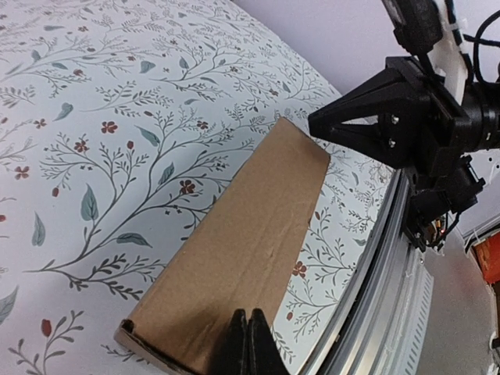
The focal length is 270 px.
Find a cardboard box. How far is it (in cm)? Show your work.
Location: (235, 263)
Endpoints: (197, 227), (284, 294)
Size in the image = √((284 − 197)² + (294 − 227)²) = 110 px
Real size ≈ 5.0 cm
Depth = focal length × real size / size in the image = 270 × 5.0 / 110 = 12.3 cm
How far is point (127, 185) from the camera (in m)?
0.206
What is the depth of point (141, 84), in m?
0.278
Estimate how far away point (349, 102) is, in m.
0.172
